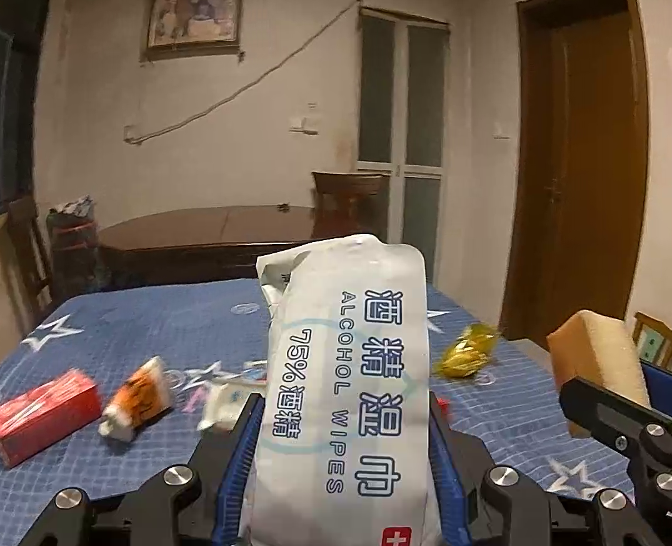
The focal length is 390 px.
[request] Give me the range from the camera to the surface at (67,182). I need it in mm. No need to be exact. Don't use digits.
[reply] one thousand nine hundred ten millimetres
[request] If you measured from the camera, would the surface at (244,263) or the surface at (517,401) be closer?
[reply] the surface at (517,401)
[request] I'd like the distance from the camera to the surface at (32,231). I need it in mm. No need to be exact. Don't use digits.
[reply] one thousand four hundred forty-seven millimetres
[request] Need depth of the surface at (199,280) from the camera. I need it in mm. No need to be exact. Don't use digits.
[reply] one thousand one hundred sixteen millimetres
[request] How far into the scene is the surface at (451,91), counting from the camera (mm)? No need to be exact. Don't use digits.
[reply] two thousand three hundred twenty-two millimetres
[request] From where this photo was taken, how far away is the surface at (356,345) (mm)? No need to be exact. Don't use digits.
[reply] eighty-nine millimetres
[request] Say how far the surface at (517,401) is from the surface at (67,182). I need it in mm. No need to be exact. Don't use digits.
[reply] two thousand five hundred nineteen millimetres
